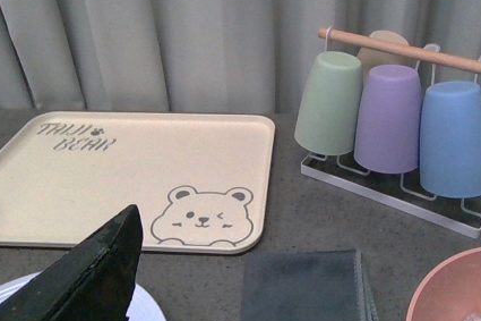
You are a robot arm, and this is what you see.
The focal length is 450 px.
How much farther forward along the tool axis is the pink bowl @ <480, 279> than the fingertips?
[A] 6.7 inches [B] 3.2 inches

[A] 6.7 inches

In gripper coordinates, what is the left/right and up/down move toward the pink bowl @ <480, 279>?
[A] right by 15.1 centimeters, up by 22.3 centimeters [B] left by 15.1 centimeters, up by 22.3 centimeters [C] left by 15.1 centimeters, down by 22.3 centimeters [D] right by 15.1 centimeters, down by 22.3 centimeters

[D] right by 15.1 centimeters, down by 22.3 centimeters

